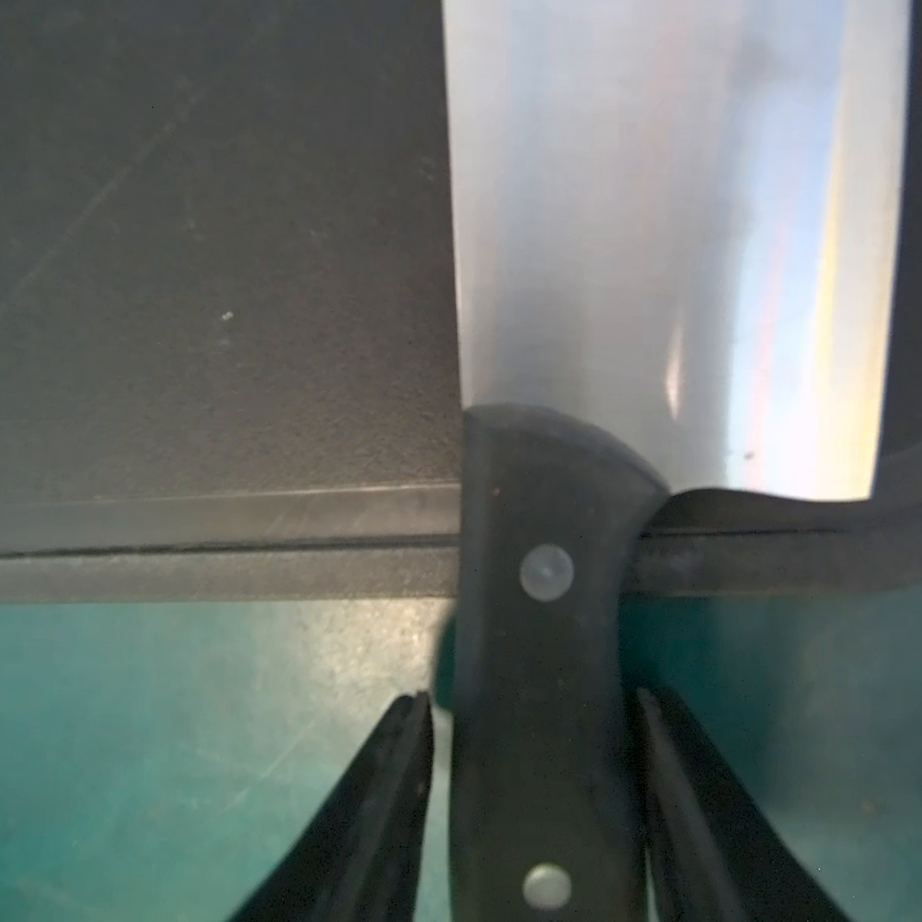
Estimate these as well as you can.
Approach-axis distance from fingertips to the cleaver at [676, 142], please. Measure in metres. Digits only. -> 0.025
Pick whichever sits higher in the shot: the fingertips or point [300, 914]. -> the fingertips
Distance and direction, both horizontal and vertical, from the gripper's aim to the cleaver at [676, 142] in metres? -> right 0.018; up 0.092
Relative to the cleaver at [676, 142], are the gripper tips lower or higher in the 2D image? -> lower
